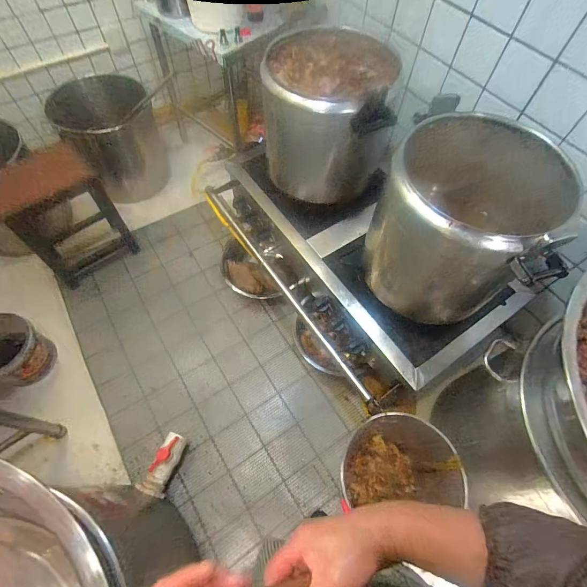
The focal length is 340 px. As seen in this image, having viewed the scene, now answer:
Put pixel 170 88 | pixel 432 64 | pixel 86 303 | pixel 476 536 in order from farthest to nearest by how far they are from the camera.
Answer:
pixel 170 88 → pixel 86 303 → pixel 432 64 → pixel 476 536

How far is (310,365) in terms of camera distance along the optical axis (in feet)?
4.75

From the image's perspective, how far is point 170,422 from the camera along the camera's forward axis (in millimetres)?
1355

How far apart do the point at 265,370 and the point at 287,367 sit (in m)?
0.09

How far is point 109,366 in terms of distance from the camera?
1.47 m

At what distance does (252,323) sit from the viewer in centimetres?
152.7

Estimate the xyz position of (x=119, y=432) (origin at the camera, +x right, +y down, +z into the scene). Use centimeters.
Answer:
(-68.3, 54.6, 133.8)

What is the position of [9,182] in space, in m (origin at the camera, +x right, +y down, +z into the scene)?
(-1.135, -0.442, 1.363)

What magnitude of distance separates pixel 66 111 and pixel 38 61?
0.986 ft

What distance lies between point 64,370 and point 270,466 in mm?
945

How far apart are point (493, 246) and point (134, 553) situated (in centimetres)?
136.2

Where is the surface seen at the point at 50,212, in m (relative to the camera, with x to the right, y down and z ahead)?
(-1.096, -0.365, 1.533)

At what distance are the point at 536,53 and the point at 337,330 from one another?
3.416 feet

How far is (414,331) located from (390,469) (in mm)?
515

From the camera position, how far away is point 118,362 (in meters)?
1.48

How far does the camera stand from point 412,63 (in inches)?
53.34

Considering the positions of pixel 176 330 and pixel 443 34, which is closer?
pixel 443 34

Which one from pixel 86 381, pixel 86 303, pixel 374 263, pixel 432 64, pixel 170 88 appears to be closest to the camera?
pixel 374 263

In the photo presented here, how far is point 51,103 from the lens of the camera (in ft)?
5.21

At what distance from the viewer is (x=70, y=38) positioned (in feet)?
5.45

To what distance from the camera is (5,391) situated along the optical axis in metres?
1.31

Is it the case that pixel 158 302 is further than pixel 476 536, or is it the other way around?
pixel 158 302
